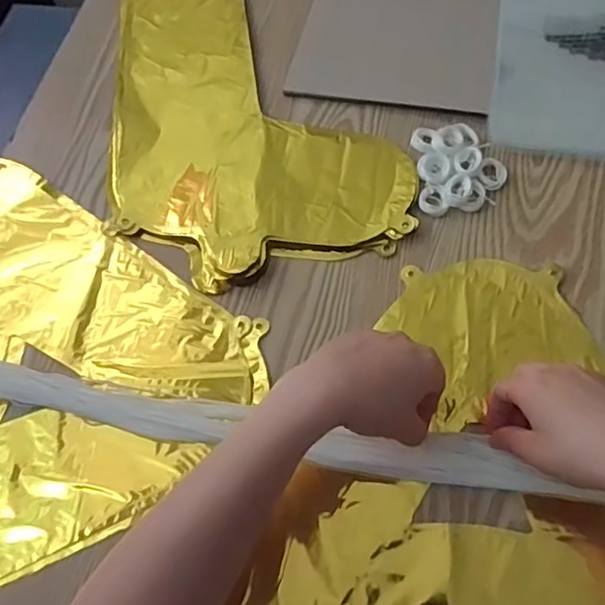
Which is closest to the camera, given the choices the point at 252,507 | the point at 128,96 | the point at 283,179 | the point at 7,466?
the point at 252,507

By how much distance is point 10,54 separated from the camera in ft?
2.20

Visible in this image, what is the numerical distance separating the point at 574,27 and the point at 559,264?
249mm

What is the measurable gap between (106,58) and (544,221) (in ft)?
1.47

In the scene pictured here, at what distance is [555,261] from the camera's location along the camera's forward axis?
1.448 ft

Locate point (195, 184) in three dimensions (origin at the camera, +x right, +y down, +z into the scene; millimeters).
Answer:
(-90, -101, 520)

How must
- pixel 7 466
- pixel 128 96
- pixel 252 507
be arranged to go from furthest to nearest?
pixel 128 96
pixel 7 466
pixel 252 507

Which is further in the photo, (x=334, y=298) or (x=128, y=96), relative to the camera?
(x=128, y=96)

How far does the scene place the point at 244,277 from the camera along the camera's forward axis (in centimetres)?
46.3

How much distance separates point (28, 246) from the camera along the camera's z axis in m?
0.52

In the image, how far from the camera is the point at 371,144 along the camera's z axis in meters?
0.51

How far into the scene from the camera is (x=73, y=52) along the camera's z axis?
0.62 meters

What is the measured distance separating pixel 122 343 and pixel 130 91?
10.17 inches

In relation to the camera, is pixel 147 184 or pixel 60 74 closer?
pixel 147 184

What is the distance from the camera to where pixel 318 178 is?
50.3 centimetres

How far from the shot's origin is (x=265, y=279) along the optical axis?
47.8cm

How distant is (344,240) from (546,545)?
26.3cm

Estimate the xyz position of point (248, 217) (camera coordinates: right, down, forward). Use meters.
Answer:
(-0.043, -0.070, 0.493)

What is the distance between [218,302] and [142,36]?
30.7cm

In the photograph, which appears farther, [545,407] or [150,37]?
[150,37]

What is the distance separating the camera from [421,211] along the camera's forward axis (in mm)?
476

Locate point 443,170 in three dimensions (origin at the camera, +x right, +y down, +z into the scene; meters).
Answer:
(0.116, -0.109, 0.477)

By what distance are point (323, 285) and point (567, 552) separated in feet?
0.83
